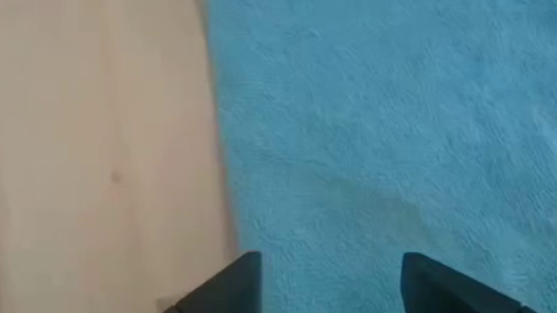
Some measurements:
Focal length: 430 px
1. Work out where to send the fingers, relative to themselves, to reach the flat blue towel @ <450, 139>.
right 5.2cm, then up 1.6cm, then forward 6.9cm
